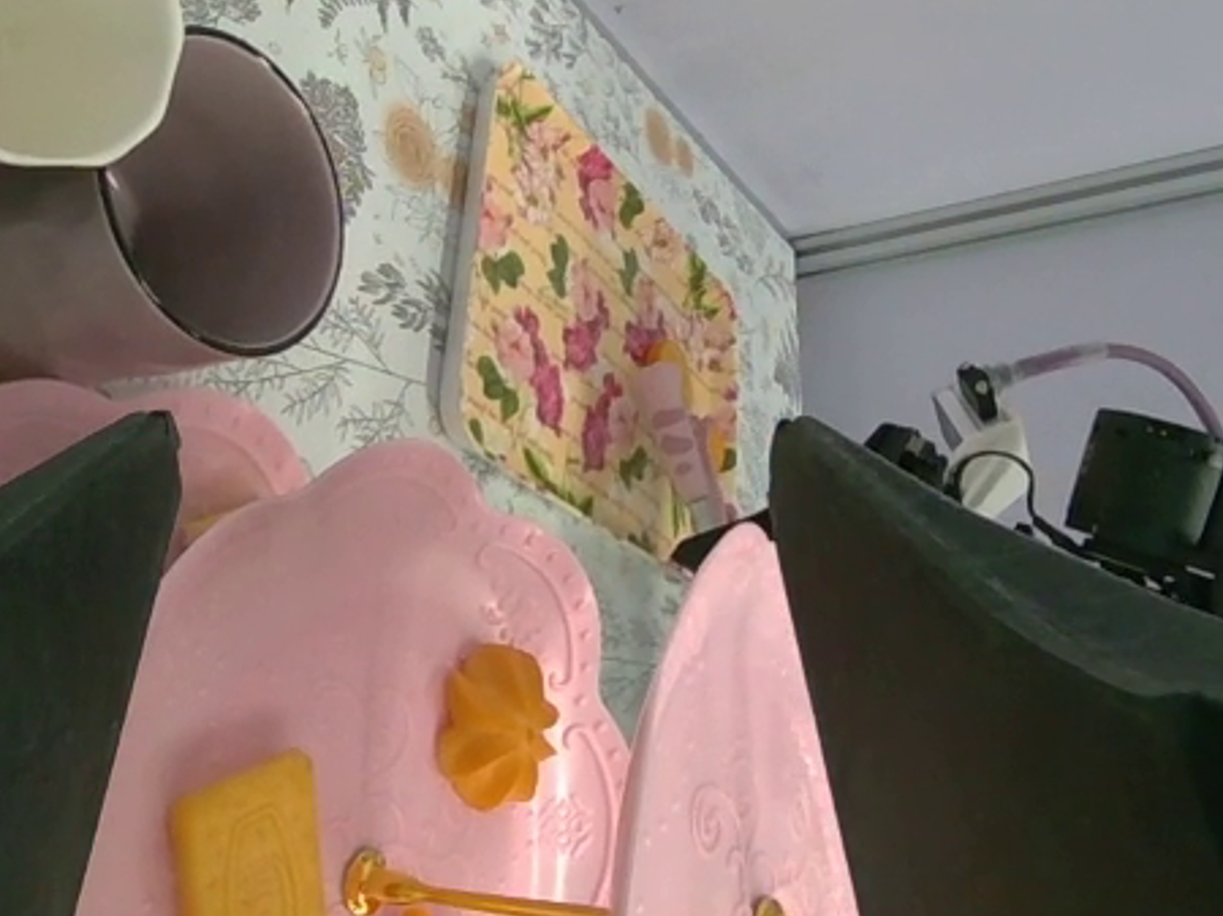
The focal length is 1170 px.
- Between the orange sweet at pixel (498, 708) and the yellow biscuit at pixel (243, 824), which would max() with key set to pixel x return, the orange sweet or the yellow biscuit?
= the orange sweet
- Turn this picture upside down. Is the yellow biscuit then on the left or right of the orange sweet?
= right
